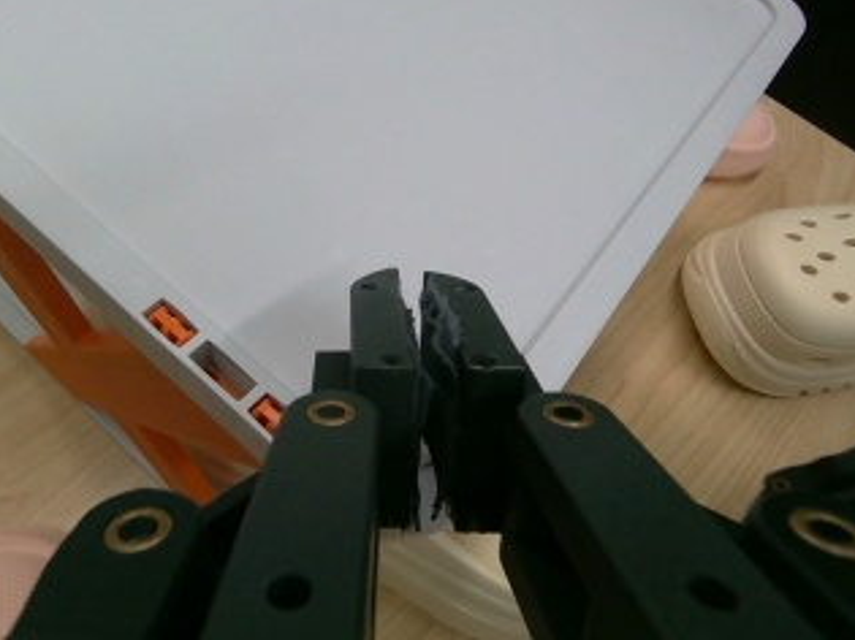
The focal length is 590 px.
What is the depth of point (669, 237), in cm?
38.3
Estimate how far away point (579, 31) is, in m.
0.177
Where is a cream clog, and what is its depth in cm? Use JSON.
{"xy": [823, 302], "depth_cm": 28.8}
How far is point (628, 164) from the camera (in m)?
0.149
